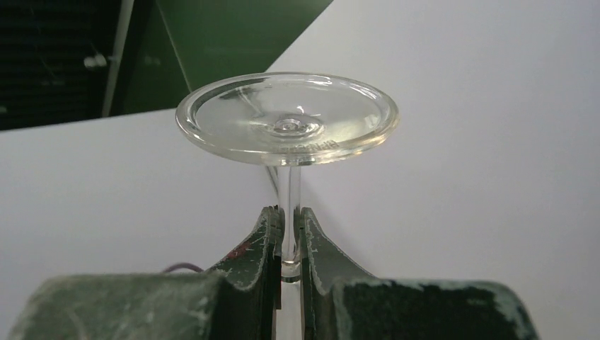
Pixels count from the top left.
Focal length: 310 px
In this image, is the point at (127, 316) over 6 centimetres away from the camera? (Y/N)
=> N
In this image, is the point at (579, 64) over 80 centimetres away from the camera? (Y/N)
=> N
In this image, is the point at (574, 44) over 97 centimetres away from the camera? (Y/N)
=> N
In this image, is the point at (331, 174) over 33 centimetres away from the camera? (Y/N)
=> Y
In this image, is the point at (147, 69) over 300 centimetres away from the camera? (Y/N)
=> N
